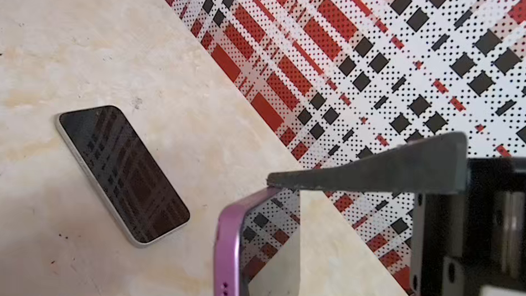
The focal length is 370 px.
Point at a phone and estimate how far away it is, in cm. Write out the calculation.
Location: (145, 204)
Edges: (81, 109), (165, 235)
Apparent size = √((165 − 81)² + (235 − 109)²) = 151 px
Physical size ≈ 15.0 cm
Depth = focal length × physical size / apparent size = 370 × 15.0 / 151 = 36.8 cm
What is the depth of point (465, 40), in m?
0.467
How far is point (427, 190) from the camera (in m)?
0.142
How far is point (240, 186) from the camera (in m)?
0.464
